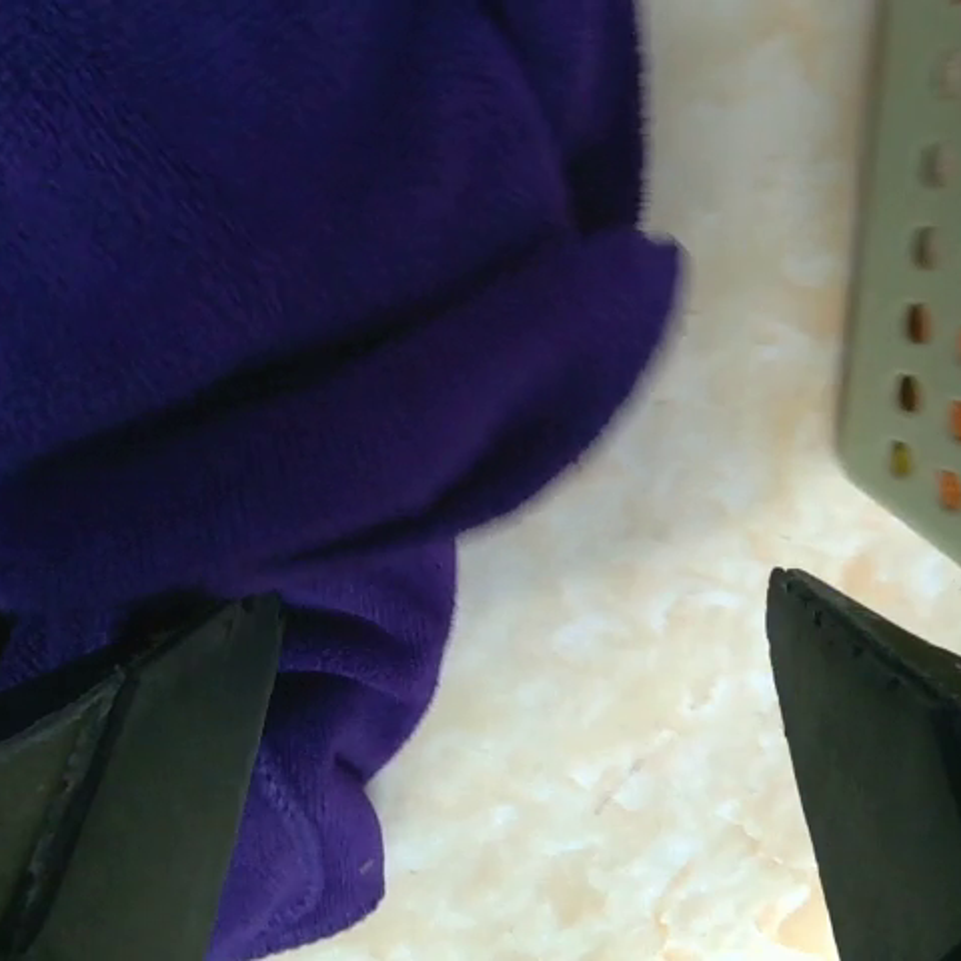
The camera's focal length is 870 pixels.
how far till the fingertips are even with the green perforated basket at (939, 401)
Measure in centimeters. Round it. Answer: Close to 4 cm.
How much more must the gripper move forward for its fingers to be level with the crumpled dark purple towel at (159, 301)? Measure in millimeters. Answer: Something like 8 mm.
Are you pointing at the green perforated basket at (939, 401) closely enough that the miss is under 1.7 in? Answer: No.
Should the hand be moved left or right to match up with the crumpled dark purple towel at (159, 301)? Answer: I'd say left.
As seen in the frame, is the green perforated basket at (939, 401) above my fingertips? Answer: Yes.
